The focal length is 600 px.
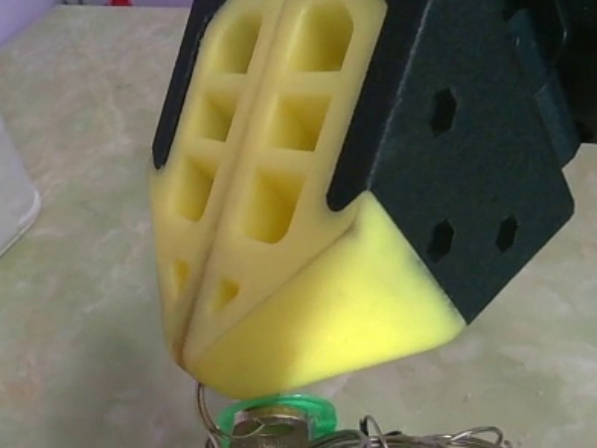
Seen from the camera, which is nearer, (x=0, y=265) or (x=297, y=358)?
(x=297, y=358)

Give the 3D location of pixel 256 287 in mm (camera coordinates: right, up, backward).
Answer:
(-6, -9, -81)

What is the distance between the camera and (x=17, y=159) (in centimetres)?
43.3

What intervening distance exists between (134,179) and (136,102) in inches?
5.00

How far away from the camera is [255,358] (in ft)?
0.288

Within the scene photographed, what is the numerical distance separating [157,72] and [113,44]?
4.09 inches

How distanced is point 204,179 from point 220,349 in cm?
3.0

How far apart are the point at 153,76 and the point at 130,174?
165 millimetres

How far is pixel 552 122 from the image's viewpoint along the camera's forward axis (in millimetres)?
108

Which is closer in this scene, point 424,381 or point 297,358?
point 297,358

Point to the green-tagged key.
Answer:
[274, 421]

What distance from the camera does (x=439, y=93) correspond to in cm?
7.9

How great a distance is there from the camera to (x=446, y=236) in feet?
0.280

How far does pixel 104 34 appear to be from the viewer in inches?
27.90

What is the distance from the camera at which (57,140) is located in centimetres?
53.9

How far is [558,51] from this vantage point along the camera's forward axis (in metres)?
0.105

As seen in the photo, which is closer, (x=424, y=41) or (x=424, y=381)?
(x=424, y=41)

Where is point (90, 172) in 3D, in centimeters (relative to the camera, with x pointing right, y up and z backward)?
(-17.6, 4.3, -49.5)
